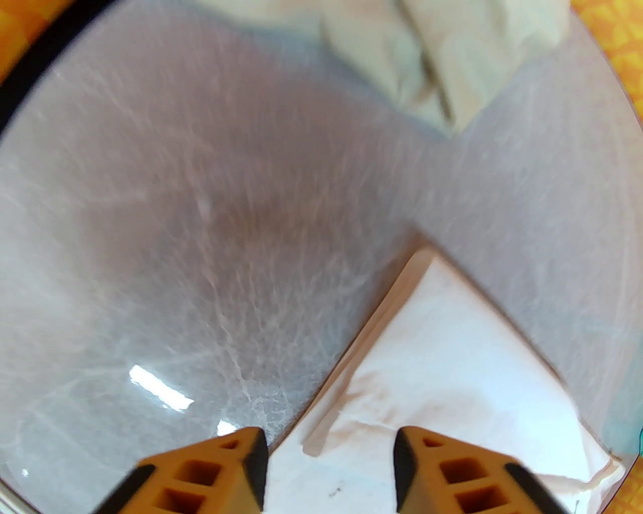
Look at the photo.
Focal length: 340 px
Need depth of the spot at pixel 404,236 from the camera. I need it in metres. 0.157 metres
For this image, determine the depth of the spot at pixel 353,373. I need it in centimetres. 15.6 centimetres
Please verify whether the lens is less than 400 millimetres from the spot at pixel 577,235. Yes
